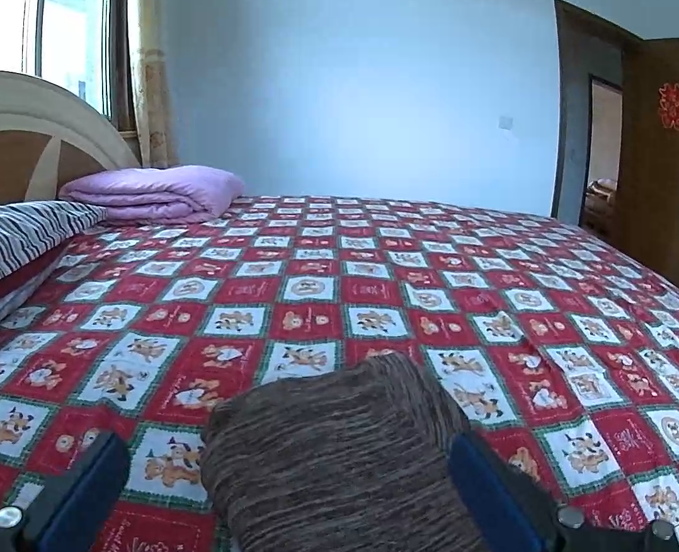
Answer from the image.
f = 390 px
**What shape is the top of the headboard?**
Curved, like an arch

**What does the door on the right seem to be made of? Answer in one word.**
Wood

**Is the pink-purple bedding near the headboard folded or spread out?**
It is folded into a thick pile.

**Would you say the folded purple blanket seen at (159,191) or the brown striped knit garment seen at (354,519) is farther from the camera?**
The folded purple blanket is more distant.

